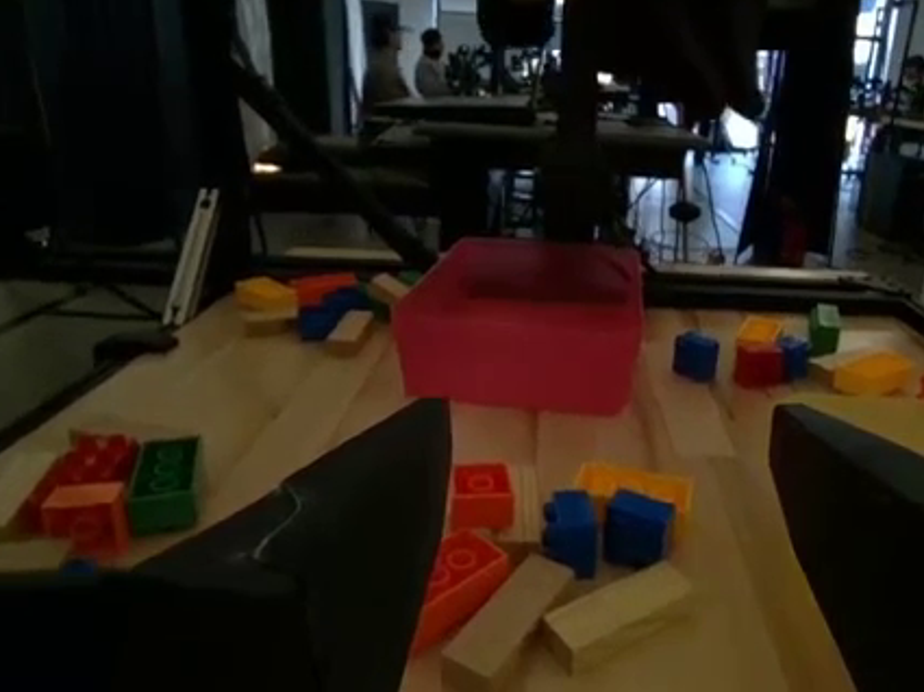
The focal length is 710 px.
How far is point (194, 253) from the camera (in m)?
0.690
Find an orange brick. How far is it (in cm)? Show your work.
Position in the image: (481, 499)
Edge pixels: (482, 464), (482, 527)
Size in the image = 527 - 464 = 63 px
True size ≈ 3.4 cm
Depth = focal length · true size / size in the image = 710 · 3.4 / 63 = 38.3 cm
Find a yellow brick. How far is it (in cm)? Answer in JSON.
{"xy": [877, 375], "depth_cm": 56.7}
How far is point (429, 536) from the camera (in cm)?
9.5
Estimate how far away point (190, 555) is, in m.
0.061
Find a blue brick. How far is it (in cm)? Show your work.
Position in the image: (572, 527)
Edge pixels: (569, 490), (569, 564)
Size in the image = 564 - 490 = 74 px
True size ≈ 3.6 cm
Depth = focal length · true size / size in the image = 710 · 3.6 / 74 = 34.5 cm
